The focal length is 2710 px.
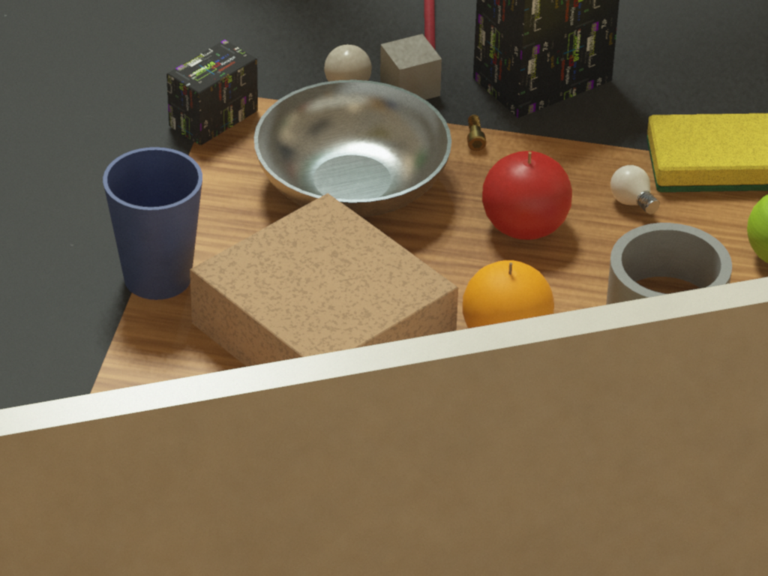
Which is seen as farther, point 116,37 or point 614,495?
point 116,37

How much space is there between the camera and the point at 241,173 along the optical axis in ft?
7.241

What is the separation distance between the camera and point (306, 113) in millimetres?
2226

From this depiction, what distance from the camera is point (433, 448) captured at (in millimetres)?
1557

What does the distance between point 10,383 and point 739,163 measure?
616 millimetres

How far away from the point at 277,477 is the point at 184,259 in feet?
1.823

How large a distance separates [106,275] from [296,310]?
0.627 feet

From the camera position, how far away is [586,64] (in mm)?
2280

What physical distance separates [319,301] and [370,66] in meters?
0.338

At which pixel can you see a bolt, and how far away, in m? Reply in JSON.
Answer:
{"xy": [475, 134], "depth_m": 2.226}

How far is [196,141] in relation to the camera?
2233mm

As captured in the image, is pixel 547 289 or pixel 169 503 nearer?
pixel 169 503

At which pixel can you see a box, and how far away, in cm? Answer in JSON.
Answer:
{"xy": [212, 92], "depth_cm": 221.0}

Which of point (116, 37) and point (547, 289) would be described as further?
point (116, 37)

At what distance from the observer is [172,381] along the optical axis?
1.494m

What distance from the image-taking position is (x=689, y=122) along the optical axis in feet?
7.305

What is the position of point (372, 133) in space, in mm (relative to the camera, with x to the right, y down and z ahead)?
(-10, -127, 2232)

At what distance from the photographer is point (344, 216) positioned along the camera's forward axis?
2081 mm

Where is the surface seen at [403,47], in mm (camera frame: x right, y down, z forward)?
(16, -202, 2278)
